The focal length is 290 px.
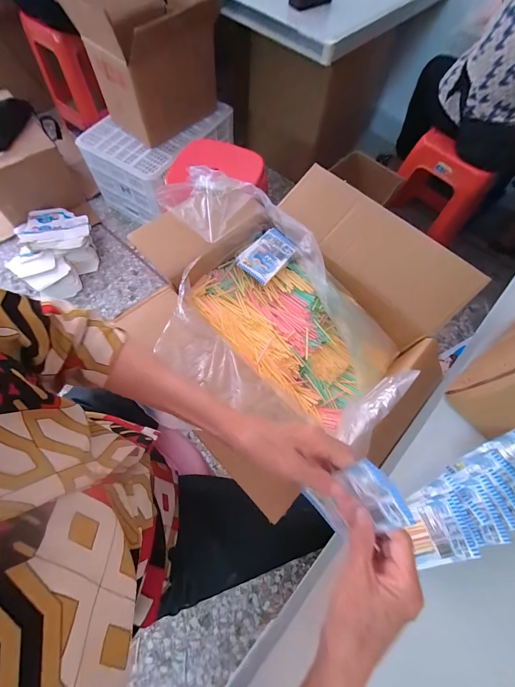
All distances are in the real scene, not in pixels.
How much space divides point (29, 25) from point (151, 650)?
7.334 feet

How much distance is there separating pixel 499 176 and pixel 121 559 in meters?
1.51

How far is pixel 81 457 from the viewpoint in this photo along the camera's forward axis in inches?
10.22

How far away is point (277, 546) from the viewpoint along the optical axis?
487 millimetres

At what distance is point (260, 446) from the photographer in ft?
0.92

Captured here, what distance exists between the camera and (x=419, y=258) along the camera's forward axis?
508mm

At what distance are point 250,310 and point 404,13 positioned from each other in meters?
1.34

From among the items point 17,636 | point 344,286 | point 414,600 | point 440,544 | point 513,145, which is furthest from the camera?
point 513,145

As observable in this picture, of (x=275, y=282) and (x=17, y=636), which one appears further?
(x=275, y=282)

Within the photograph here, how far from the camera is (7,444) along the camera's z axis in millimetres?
218

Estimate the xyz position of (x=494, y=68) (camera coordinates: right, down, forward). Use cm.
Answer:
(70.3, -81.5, 87.6)

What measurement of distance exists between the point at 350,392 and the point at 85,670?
19.55 inches

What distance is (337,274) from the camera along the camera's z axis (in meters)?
0.57

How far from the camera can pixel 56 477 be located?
0.754 feet

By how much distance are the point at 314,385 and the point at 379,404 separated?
13.3 cm

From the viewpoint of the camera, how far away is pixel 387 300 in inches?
21.52

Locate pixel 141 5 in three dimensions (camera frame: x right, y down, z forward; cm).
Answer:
(-43.7, -127.4, 109.2)

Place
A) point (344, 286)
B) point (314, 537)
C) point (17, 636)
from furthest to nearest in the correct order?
point (344, 286), point (314, 537), point (17, 636)

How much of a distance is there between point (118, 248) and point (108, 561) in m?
1.39

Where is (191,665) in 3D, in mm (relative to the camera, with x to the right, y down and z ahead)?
(-195, 945, 824)

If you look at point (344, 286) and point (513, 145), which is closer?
point (344, 286)

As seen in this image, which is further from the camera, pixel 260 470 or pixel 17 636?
pixel 260 470

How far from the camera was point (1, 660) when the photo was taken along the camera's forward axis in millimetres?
156
